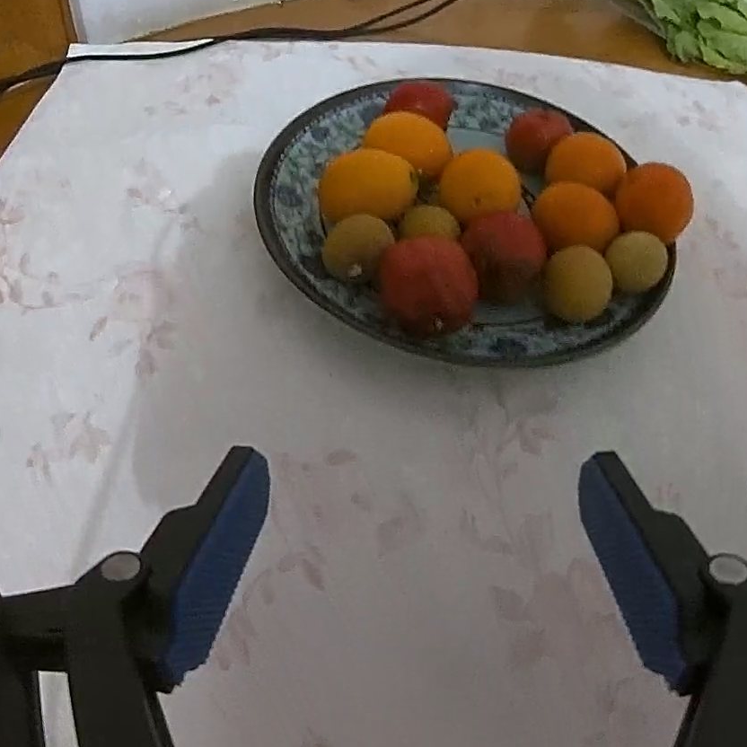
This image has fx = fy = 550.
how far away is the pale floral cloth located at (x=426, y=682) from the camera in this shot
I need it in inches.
4.8 inches

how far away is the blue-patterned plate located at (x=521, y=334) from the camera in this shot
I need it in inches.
7.4 inches

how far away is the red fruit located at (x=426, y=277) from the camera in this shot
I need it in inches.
6.6 inches

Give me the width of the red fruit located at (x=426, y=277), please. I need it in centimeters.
3.1 centimeters

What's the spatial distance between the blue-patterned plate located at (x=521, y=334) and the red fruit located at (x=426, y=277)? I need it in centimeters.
4.3 centimeters

